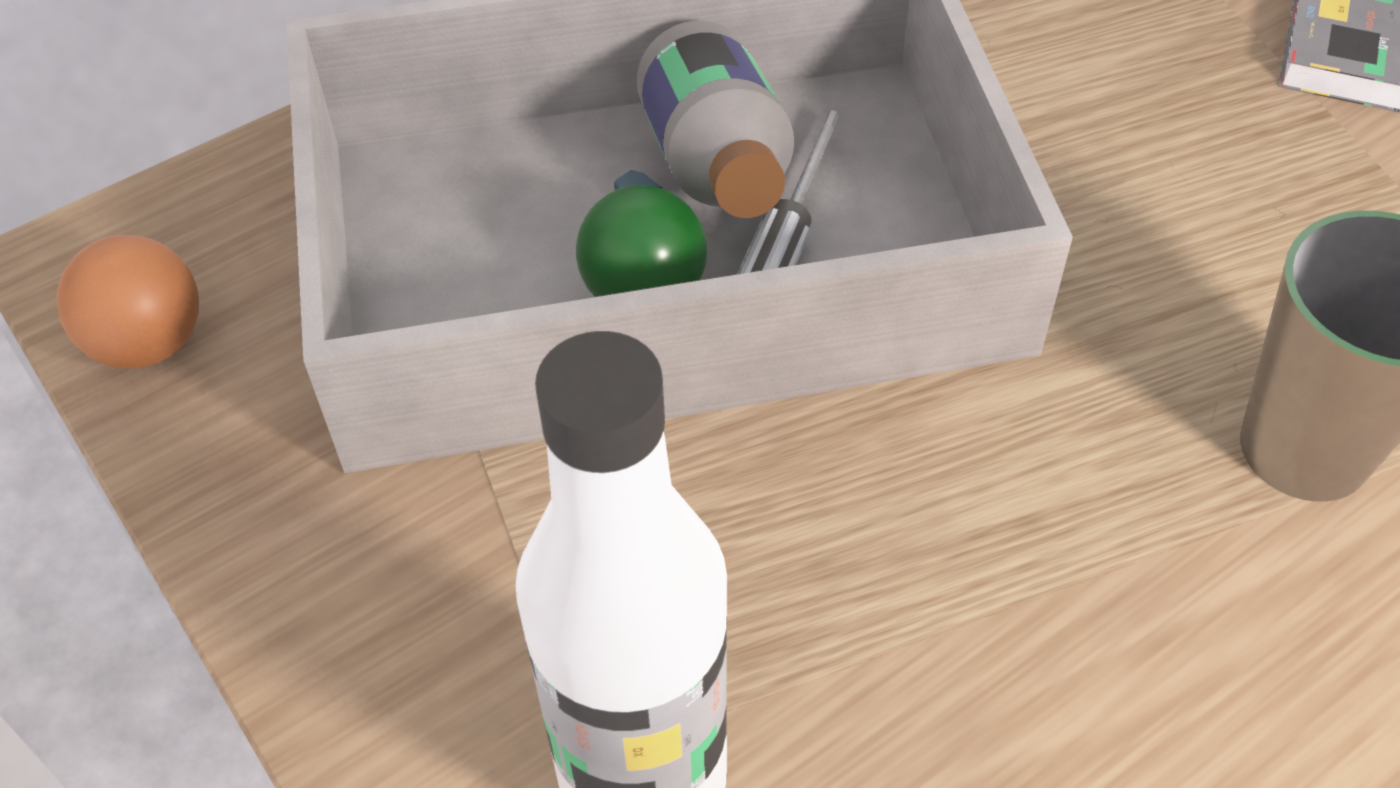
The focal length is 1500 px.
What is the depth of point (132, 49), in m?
1.041
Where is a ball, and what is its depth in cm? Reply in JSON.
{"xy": [127, 301], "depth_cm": 61.1}
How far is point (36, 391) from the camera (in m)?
1.786
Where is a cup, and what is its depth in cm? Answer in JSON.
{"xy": [1320, 379], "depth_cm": 53.9}
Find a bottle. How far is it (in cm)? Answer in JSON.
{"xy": [621, 583], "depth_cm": 39.0}
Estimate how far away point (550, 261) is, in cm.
68.1
